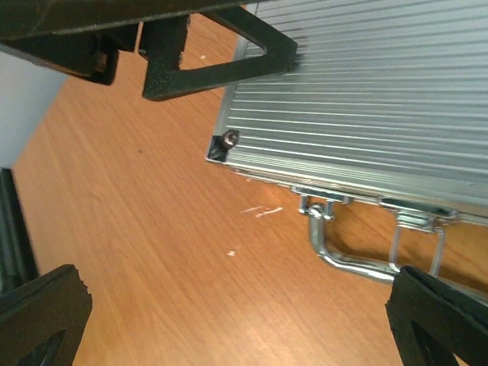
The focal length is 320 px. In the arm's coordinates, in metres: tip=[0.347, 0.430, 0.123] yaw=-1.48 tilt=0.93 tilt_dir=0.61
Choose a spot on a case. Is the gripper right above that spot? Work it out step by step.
Case: at (381, 116)
Going straight down, the gripper lands at: (346, 280)
Offset right in the picture ≈ 0.039 m
Offset up in the picture ≈ 0.066 m
Picture right, in the arm's axes = (cos(yaw), sin(yaw)) = (cos(-1.48), sin(-1.48)) = (0.091, -0.996)
Picture up, in the arm's axes = (-sin(yaw), cos(yaw)) = (0.996, 0.091)
Move = offset right * picture right + offset up * picture up = 0.039 * (0.091, -0.996) + 0.066 * (0.996, 0.091) = (0.069, -0.033) m
Target = tip + move = (0.347, 0.430) + (0.069, -0.033) = (0.416, 0.397) m
Length of the move = sqrt(0.069^2 + (-0.033)^2) = 0.076 m
Lined up (within 0.02 m)? 0.076 >= 0.02, so no
